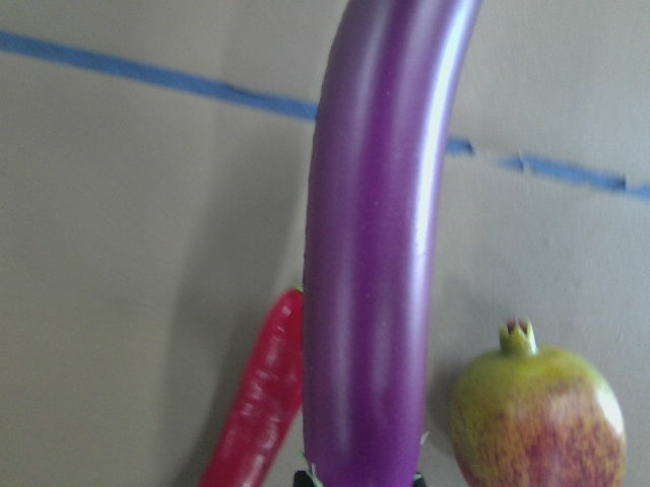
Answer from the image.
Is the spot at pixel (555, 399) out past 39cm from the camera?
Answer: no
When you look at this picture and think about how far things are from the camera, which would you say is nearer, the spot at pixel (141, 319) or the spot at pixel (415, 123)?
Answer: spot at pixel (415, 123)
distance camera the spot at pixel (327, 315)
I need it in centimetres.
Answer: 11.9
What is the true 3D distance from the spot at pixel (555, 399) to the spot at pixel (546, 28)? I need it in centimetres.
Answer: 21.7
